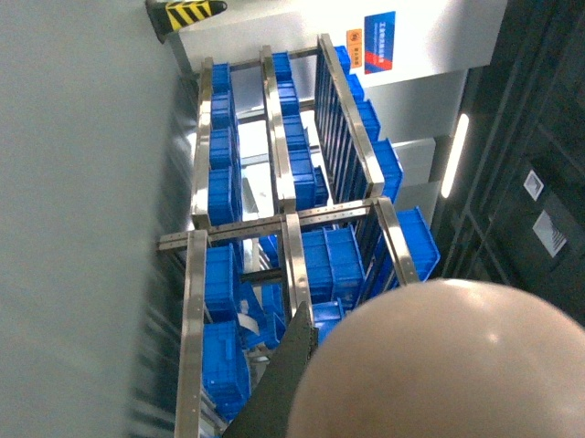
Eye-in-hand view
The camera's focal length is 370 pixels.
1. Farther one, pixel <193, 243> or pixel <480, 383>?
Pixel <193, 243>.
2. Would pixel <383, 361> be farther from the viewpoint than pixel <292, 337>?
No.
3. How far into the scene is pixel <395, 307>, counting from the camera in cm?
About 7.7 centimeters.
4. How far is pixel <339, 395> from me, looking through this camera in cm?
About 6.9 centimeters.
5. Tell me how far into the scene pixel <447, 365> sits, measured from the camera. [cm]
About 6.5 centimeters.
